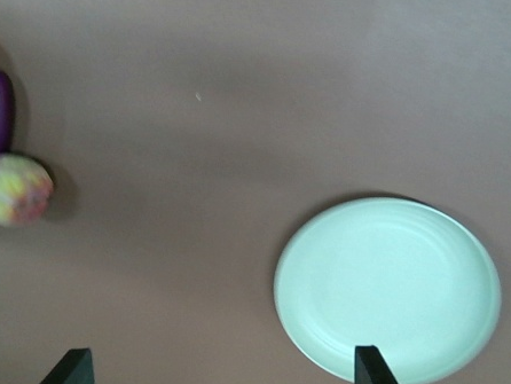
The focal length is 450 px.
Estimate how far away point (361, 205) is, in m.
0.448
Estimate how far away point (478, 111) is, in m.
0.412
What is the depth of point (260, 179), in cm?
47.5
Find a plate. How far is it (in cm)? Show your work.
Position in the image: (384, 273)
Endpoints: (276, 279), (500, 303)
Apparent size = √((500 - 276)² + (303 - 279)²) = 225 px
Actual size ≈ 22.9 cm
Depth = focal length · actual size / apparent size = 450 · 22.9 / 225 = 45.8 cm
